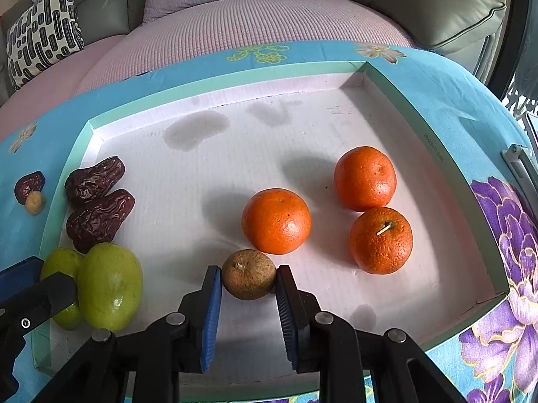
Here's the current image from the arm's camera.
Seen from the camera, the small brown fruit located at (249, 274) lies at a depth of 0.108 meters.
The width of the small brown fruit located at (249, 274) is 0.025 meters.
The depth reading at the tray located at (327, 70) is 0.192 meters.
